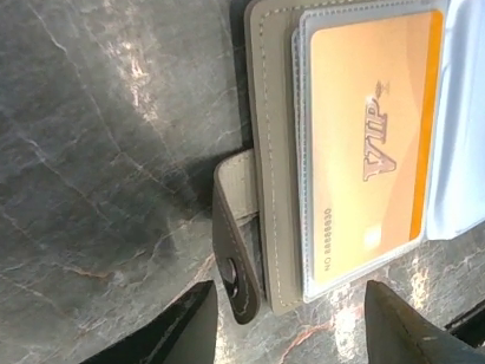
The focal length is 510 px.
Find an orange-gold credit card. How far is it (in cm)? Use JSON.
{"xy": [374, 57], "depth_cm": 15.4}
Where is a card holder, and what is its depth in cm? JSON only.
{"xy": [287, 18], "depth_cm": 13.7}
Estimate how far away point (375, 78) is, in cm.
15.7
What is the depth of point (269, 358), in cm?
19.8
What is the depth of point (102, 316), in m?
0.148
